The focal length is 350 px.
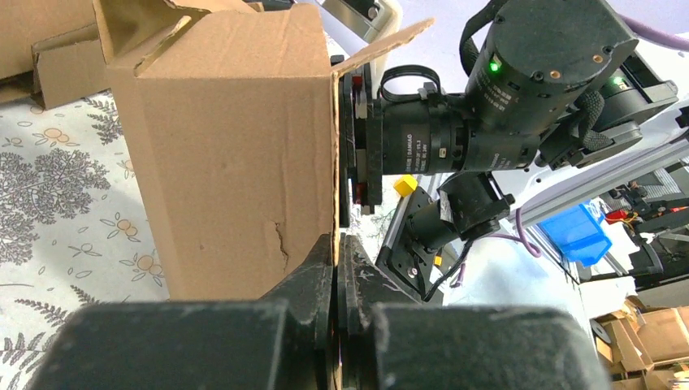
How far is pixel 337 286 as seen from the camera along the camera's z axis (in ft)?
0.305

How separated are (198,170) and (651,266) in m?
1.750

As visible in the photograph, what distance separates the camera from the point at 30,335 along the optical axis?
219mm

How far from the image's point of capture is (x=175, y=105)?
0.463 feet

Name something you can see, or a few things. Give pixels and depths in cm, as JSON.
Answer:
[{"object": "box", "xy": [236, 154], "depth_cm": 15.2}]

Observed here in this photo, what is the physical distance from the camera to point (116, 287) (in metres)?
0.261

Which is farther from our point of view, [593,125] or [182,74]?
[593,125]

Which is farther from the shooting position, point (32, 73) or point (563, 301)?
point (563, 301)

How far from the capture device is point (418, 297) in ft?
1.533

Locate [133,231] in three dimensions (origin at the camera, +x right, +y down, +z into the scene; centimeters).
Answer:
(-17.7, 2.8, 28.8)

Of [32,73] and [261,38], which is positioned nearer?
[261,38]

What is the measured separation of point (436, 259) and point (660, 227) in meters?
1.057

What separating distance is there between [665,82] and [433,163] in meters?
0.172

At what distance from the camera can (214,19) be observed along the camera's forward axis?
0.616 feet

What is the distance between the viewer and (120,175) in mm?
305

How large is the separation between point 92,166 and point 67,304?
11.7 centimetres

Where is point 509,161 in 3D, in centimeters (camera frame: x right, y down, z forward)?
(11.3, -2.6, 24.1)

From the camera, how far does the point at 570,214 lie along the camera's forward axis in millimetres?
877
